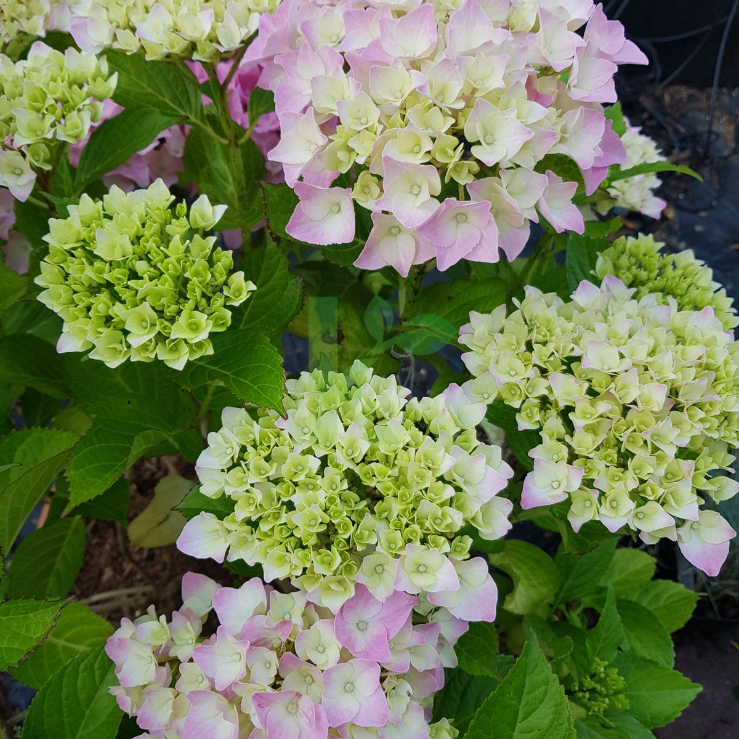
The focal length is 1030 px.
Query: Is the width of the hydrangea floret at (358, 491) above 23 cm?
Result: No.
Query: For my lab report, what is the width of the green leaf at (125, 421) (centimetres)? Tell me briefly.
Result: That'd be about 7.8 cm.
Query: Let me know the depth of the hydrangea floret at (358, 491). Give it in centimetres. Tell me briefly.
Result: I'd say 39.9 cm.
